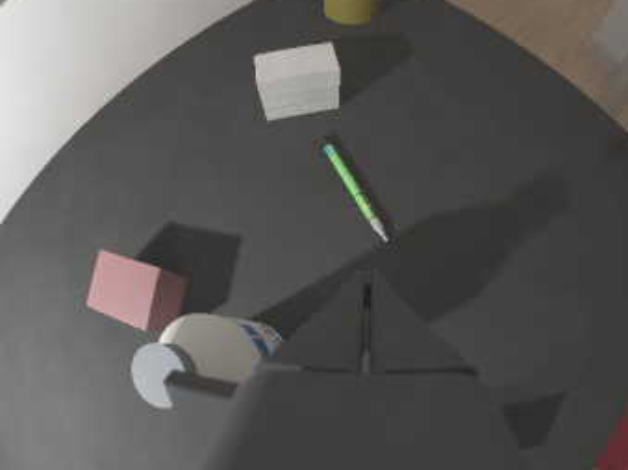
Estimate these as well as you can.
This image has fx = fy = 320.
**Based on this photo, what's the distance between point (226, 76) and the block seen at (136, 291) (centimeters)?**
The distance of point (226, 76) from the block seen at (136, 291) is about 29.6 cm.

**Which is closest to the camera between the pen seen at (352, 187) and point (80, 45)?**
For the pen seen at (352, 187) versus point (80, 45), closer to the camera is the pen seen at (352, 187).

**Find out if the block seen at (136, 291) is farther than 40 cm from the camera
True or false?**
false

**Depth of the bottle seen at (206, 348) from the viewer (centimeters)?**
The distance from the camera to the bottle seen at (206, 348) comes out to 15.7 cm.

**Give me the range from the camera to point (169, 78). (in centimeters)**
From the viewpoint of this photo, point (169, 78) is 40.2 cm away.

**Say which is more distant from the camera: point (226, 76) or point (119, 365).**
Comparing point (119, 365) and point (226, 76), the more distant object is point (226, 76).

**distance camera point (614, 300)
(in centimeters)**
The estimated depth of point (614, 300) from the camera is 26.0 cm.

